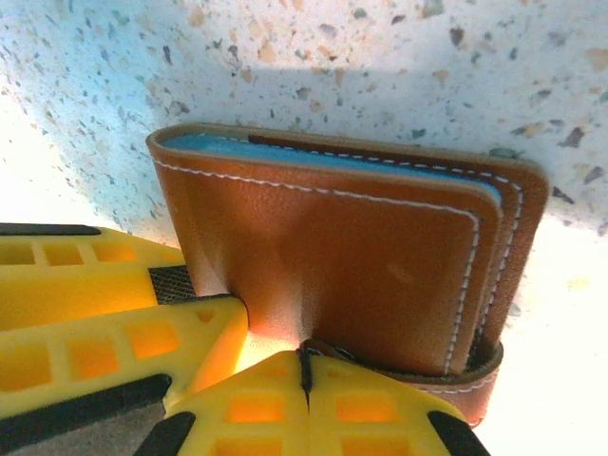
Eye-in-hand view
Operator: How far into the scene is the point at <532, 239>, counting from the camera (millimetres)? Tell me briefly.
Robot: Around 65 mm.
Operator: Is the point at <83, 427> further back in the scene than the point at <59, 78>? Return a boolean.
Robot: False
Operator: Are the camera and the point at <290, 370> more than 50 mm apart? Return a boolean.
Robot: True
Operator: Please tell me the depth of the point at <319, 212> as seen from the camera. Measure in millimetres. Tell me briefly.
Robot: Roughly 69 mm.
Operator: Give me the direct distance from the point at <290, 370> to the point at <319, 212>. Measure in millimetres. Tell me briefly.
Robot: Somewhere around 34 mm.
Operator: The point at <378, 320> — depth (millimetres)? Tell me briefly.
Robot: I'd estimate 77 mm.
